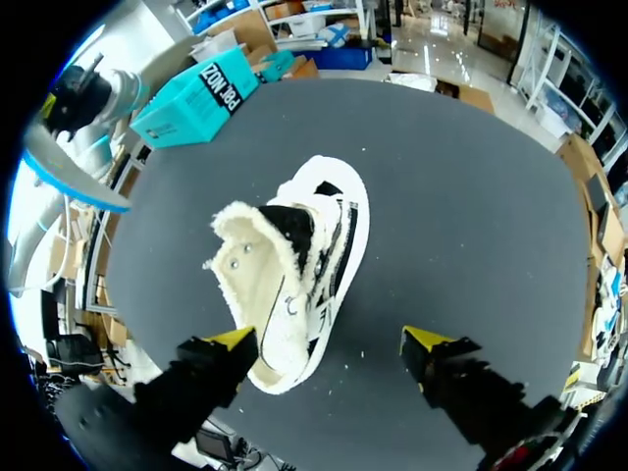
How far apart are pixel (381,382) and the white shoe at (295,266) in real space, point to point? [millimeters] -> Around 172mm.
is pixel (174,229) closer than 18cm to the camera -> no
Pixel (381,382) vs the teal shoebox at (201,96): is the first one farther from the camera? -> no
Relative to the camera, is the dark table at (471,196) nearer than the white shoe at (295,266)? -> no
